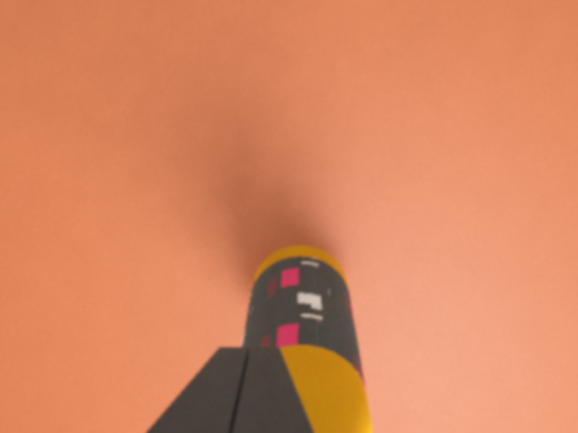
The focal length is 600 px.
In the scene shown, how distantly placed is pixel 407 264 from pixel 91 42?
0.199m

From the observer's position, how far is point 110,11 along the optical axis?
29.1 cm

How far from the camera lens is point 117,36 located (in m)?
0.295

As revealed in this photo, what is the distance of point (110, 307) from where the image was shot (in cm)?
34.3

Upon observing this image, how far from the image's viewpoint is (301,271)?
0.296m

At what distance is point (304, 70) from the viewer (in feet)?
0.979

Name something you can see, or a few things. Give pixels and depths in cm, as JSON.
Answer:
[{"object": "bottle", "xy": [316, 350], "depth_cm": 23.0}]

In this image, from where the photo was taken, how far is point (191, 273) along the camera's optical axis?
0.335 m

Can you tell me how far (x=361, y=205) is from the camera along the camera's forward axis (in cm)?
32.1

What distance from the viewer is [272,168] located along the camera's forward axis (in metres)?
0.315

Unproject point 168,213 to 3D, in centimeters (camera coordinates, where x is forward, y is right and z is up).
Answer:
(32.4, -6.3, 0.2)

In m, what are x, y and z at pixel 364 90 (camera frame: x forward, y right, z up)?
(0.301, 0.038, 0.064)
